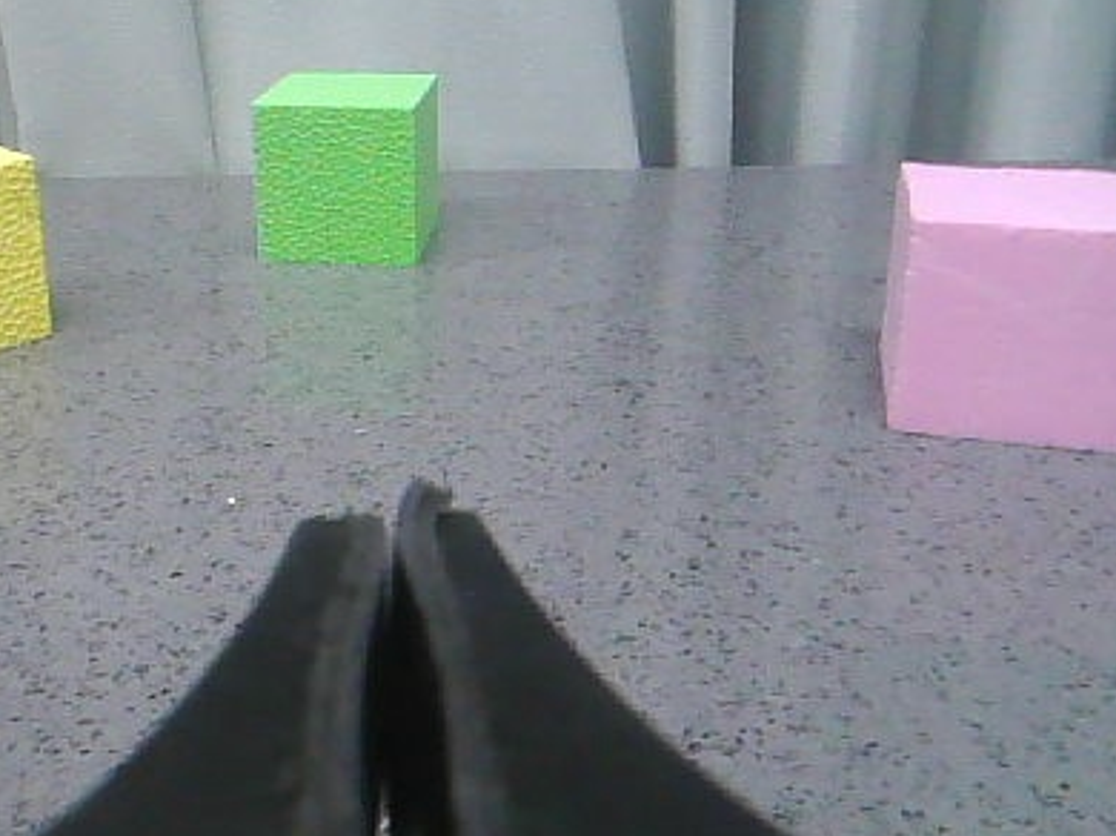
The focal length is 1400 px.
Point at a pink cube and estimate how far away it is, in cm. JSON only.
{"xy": [1034, 273], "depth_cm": 35.4}
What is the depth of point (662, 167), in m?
0.67
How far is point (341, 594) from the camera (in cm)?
10.2
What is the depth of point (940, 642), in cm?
28.5
